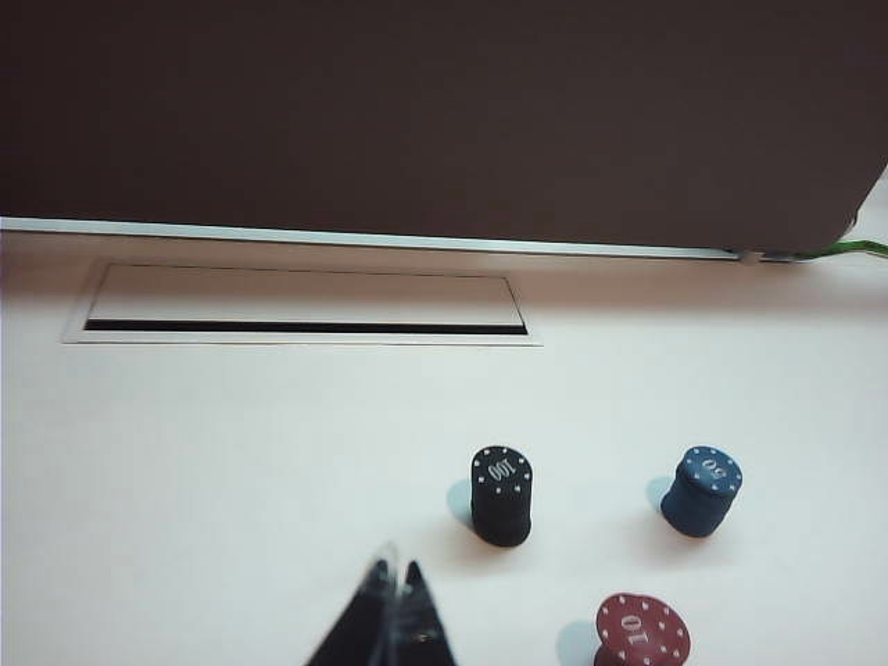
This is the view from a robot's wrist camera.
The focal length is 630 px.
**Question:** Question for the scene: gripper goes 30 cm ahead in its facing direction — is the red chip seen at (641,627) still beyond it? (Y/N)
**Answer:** N

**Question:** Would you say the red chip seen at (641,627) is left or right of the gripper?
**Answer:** right

